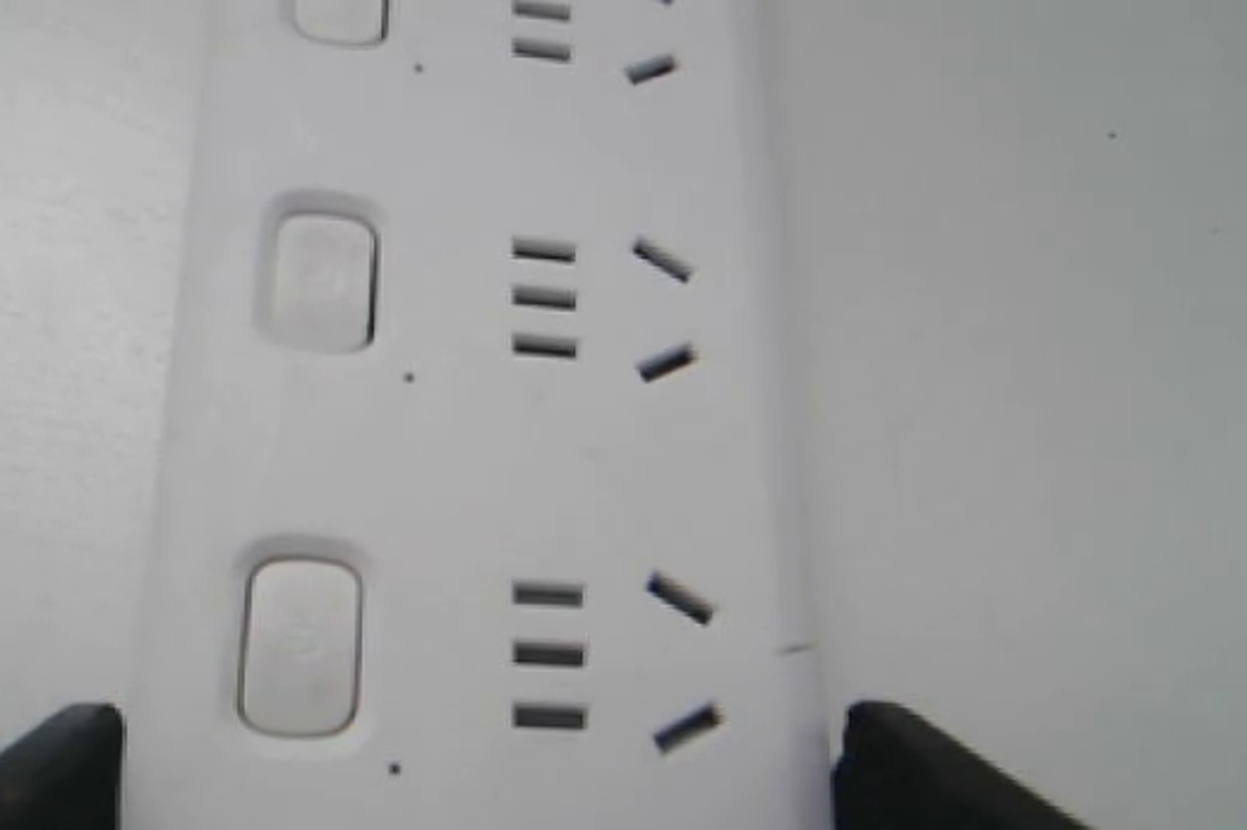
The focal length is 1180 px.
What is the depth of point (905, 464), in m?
0.167
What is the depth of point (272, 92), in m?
0.140
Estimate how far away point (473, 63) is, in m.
0.144
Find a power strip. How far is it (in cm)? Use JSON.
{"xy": [476, 708], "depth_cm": 11.5}
